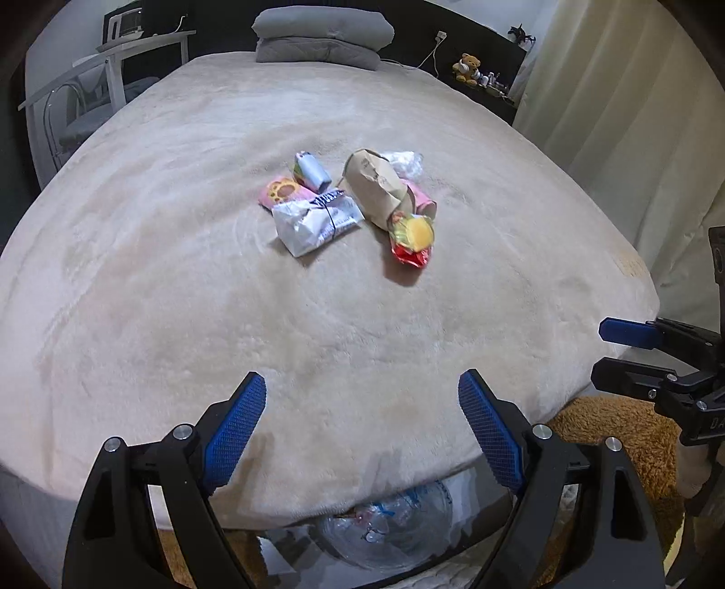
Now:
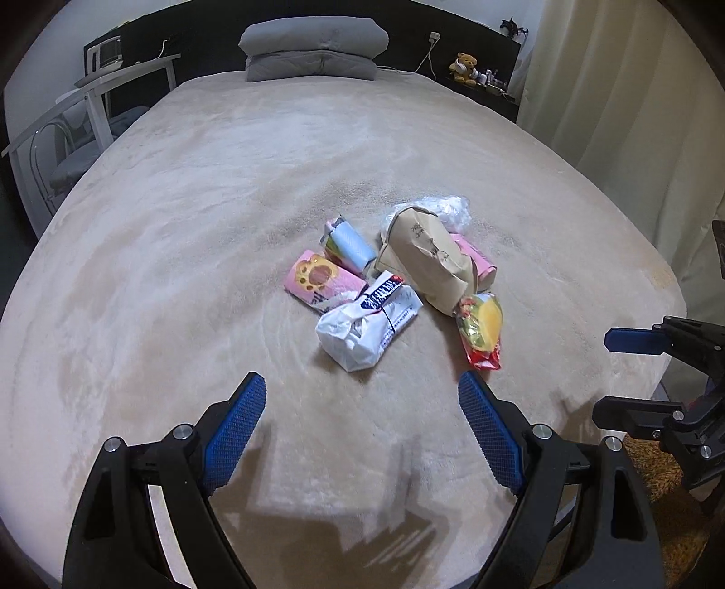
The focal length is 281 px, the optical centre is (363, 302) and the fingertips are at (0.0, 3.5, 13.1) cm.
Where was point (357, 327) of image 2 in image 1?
[303, 214]
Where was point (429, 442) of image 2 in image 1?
[354, 317]
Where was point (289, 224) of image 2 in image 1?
[270, 161]
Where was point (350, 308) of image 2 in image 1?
[301, 203]
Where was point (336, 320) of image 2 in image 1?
[288, 209]
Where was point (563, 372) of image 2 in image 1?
[499, 299]
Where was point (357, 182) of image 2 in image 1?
[331, 139]
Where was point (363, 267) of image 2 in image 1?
[319, 185]
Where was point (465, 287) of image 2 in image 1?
[397, 203]
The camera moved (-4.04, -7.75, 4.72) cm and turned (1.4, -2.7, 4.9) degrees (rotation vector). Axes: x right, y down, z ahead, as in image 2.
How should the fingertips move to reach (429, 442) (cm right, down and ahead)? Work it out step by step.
Match in image 1: (354, 317)
Lens distortion: too large to triangulate
Depth by eye ≈ 17.1 cm
Right of the camera ≈ 4.5 cm
Down from the camera ≈ 9.6 cm
Offset = (right, down, depth) − fingertips = (4.5, 9.6, 17.1) − (0.0, 3.5, 13.1) = (4.5, 6.1, 4.0) cm
If I closed now, would that point be between the fingertips? no
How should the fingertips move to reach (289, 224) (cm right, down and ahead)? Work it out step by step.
Match in image 1: (270, 161)
Lens distortion: too large to triangulate
Depth by eye ≈ 25.7 cm
Right of the camera ≈ -7.2 cm
Down from the camera ≈ -7.5 cm
Offset = (right, down, depth) − fingertips = (-7.2, -7.5, 25.7) − (0.0, 3.5, 13.1) = (-7.2, -11.0, 12.6) cm
If I closed now, would that point be between the fingertips? no
